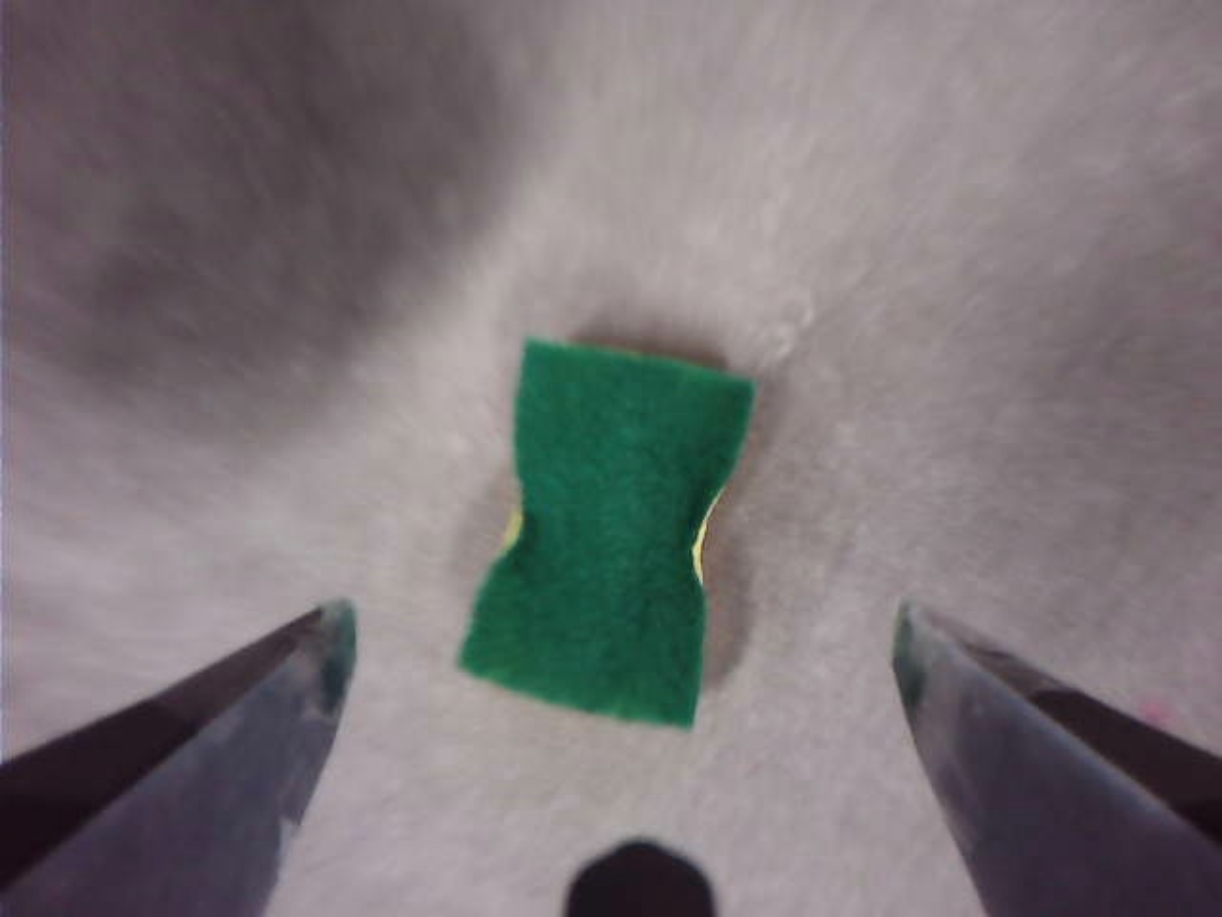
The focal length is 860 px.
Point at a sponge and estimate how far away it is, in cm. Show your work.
Location: (587, 621)
Edges: (573, 706), (643, 355)
Apparent span = sqrt((643 - 573)^2 + (706 - 355)^2) = 358 px
Actual span ≈ 9.9 cm
Depth = focal length * actual span / apparent span = 860 * 9.9 / 358 = 23.8 cm
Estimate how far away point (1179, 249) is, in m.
0.274
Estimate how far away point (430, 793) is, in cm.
26.8
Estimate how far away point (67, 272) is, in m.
0.286
